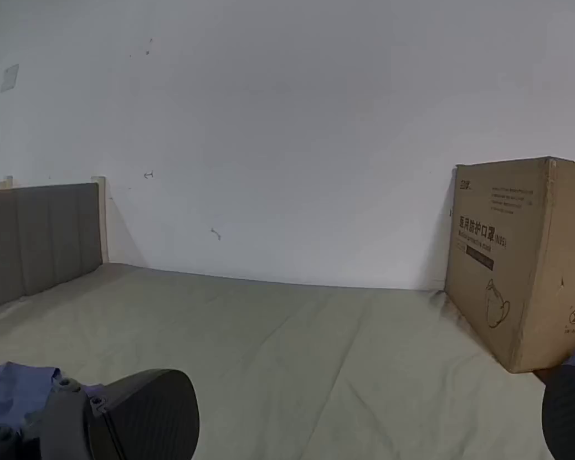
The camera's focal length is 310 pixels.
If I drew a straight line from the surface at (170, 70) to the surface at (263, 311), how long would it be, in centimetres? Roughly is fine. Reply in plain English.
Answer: As the crow flies, the surface at (170, 70) to the surface at (263, 311) is 105 cm.
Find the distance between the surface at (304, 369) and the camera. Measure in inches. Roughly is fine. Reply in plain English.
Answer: The distance between the lens and the surface at (304, 369) is 25 in.
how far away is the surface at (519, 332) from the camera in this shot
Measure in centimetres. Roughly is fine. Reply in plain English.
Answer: In this image, the depth of the surface at (519, 332) is roughly 54 cm.
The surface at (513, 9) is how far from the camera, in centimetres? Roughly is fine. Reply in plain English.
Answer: Along the camera's viewing axis, the surface at (513, 9) is 87 cm out.
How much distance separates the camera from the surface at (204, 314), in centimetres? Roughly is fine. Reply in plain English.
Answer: The camera sees the surface at (204, 314) at a depth of 91 cm.
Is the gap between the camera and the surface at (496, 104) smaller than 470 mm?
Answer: no
